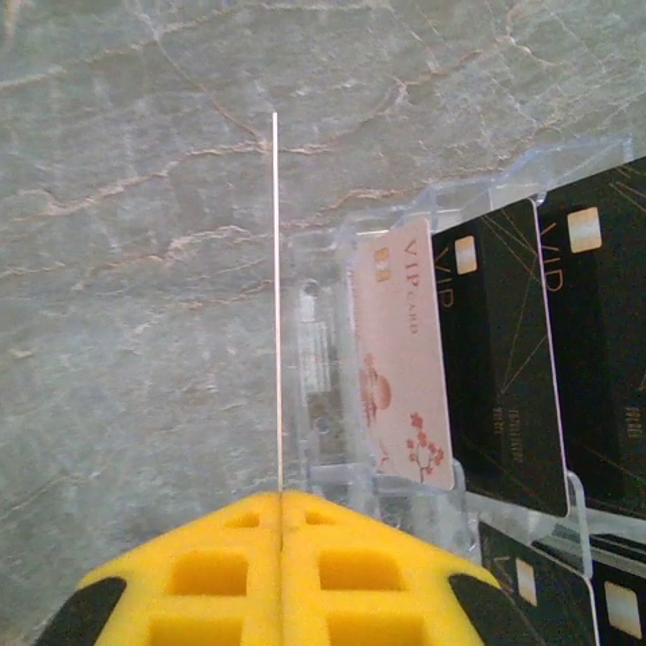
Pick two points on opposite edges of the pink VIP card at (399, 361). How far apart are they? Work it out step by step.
Physical size ≈ 8.5 cm
Edges: (388, 232), (410, 478)
Size in pixels = √((410 − 388)² + (478 − 232)²) = 247 px
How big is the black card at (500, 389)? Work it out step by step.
Physical size ≈ 8.2 cm
Edges: (481, 217), (513, 502)
Size in pixels = √((513 − 481)² + (502 − 217)²) = 287 px
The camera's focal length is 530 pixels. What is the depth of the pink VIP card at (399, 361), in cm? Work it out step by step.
Depth = focal length × physical size ÷ size in pixels = 530 × 8.5 ÷ 247 = 18.2 cm
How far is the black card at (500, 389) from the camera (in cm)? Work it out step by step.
Depth = focal length × physical size ÷ size in pixels = 530 × 8.2 ÷ 287 = 15.1 cm
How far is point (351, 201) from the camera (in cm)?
24.0
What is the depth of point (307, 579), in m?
0.063
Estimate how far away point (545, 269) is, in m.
0.148
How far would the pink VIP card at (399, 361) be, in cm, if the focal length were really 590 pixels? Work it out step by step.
Depth = focal length × physical size ÷ size in pixels = 590 × 8.5 ÷ 247 = 20.3 cm
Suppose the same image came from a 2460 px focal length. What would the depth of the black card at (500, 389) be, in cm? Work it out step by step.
Depth = focal length × physical size ÷ size in pixels = 2460 × 8.2 ÷ 287 = 70.3 cm
